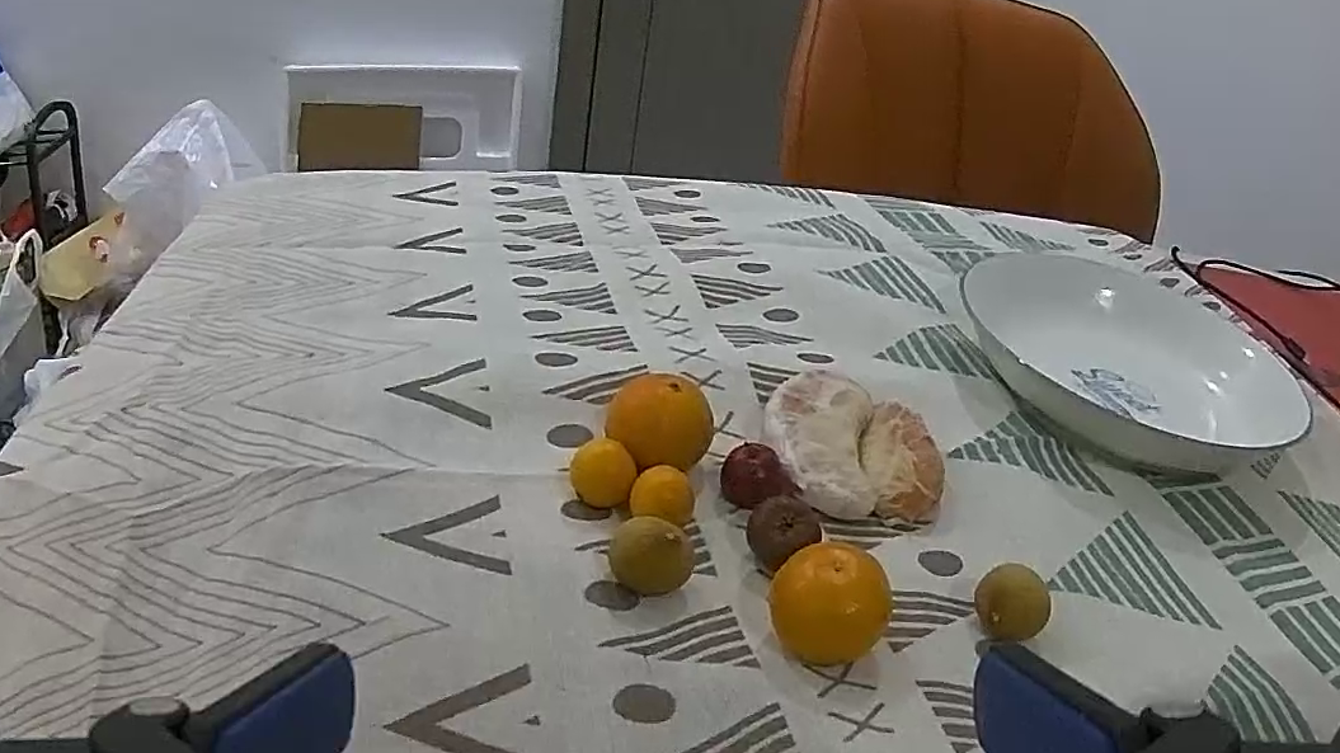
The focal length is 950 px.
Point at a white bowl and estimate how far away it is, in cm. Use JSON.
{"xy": [1127, 362], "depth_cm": 49.8}
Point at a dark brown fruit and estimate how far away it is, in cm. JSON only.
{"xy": [781, 528], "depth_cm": 31.8}
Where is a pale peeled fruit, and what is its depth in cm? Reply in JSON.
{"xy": [817, 413], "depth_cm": 38.3}
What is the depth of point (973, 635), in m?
0.307
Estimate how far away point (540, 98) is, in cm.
174.2
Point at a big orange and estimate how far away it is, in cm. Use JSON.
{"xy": [831, 597], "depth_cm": 27.6}
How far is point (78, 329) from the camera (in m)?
1.524
